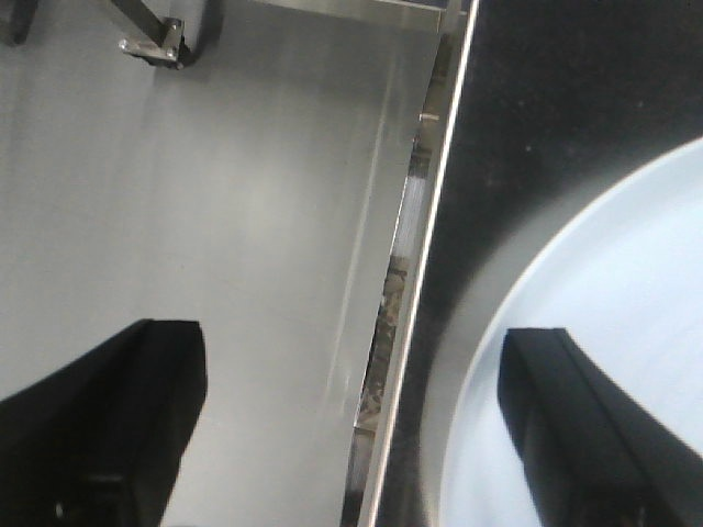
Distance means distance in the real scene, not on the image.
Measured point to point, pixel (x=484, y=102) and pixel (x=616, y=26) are four centimetres apart.
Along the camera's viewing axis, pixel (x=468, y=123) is fifteen centimetres out.
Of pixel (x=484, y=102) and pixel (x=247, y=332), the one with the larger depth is pixel (x=247, y=332).
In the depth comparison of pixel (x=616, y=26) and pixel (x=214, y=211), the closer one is pixel (x=616, y=26).
